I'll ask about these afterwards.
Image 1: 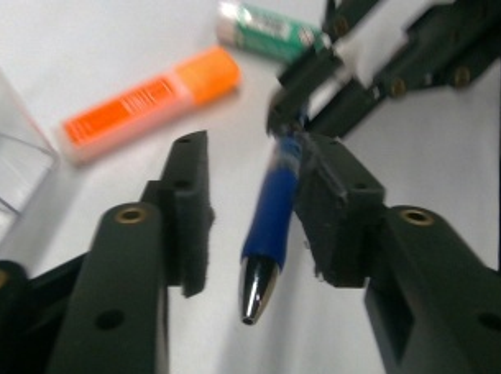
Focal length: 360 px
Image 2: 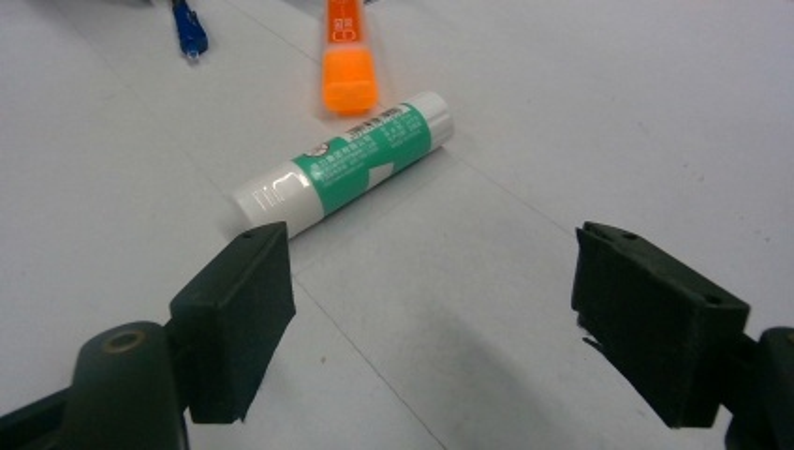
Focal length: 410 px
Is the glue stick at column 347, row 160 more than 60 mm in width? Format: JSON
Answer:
{"estimate": false}
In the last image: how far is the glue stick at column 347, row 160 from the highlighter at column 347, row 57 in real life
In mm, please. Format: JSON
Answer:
{"estimate_mm": 81}
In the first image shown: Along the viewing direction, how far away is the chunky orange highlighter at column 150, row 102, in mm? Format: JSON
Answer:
{"estimate_mm": 206}
